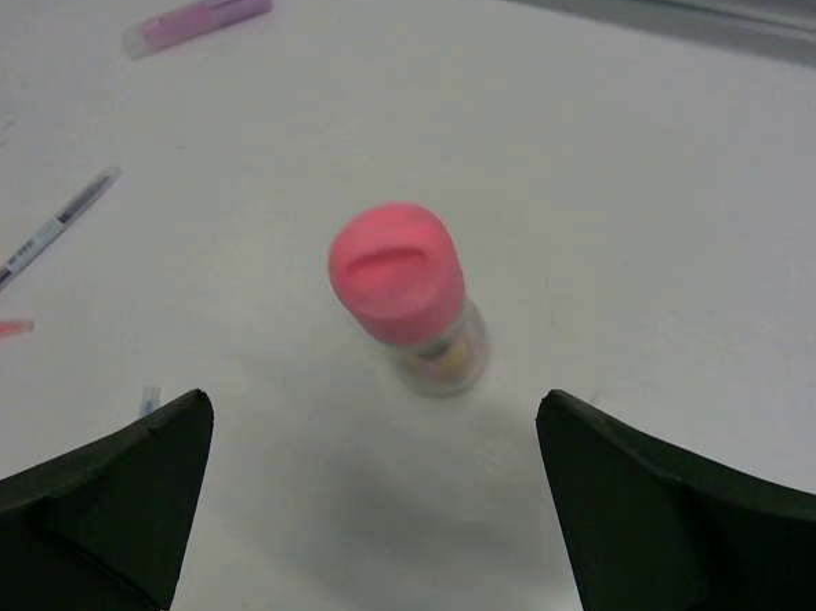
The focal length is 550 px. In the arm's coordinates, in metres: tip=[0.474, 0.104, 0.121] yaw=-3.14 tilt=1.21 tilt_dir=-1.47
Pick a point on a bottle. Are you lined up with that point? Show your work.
Bottle: pixel (394, 265)
Where the gripper would land if lowered vertically: (444, 458)
Offset right in the image ≈ 0.005 m (measured in the arm's xy plane; from this camera angle, the point appears left of the landing spot)
Offset up in the image ≈ 0.044 m
Image right, in the arm's axes = (cos(yaw), sin(yaw)) = (cos(-3.14), sin(-3.14)) = (-1.000, -0.002)
Image up, in the arm's axes = (-sin(yaw), cos(yaw)) = (0.002, -1.000)
Move = offset right × image right + offset up × image up = 0.005 × (-1.000, -0.002) + 0.044 × (0.002, -1.000) = (-0.005, -0.044) m
Target = tip + move = (0.474, 0.104) + (-0.005, -0.044) = (0.469, 0.060) m
Distance to move = √((-0.005)² + (-0.044)²) = 0.044 m
Lined up (within 0.02 m)? 0.044 ≥ 0.02, so no
